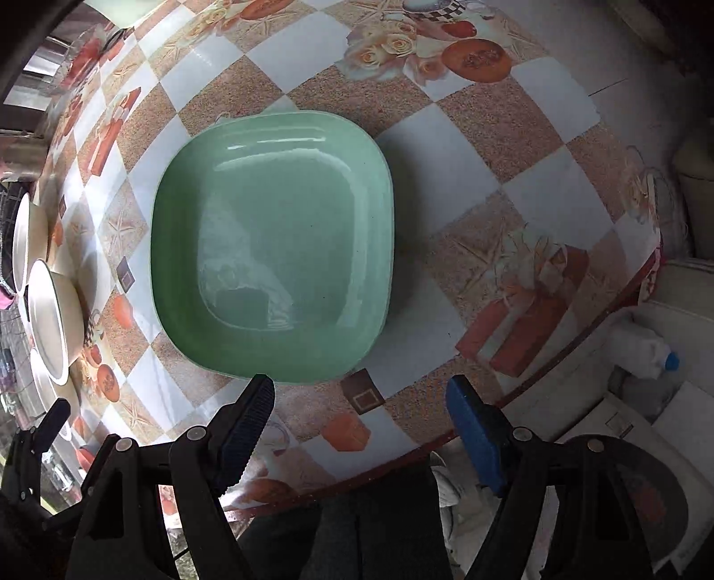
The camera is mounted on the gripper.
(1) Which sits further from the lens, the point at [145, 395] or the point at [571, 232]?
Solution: The point at [145, 395]
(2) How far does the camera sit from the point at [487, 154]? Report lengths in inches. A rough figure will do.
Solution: 7 in
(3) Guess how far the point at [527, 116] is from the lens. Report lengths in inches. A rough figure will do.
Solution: 6 in
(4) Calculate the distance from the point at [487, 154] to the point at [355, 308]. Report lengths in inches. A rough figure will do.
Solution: 6 in
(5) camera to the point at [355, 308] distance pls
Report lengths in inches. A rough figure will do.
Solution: 8 in
